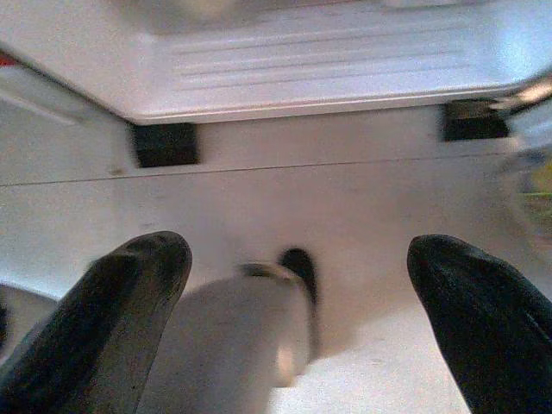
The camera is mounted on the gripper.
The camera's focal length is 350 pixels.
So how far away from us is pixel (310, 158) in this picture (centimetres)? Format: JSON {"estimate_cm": 56.8}
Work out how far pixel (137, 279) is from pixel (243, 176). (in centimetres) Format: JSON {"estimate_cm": 51.5}
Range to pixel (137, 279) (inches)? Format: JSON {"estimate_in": 2.8}
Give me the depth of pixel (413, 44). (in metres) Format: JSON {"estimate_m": 0.463}
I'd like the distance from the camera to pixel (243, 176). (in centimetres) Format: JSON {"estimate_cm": 58.2}
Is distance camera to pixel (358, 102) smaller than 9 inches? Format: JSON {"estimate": false}
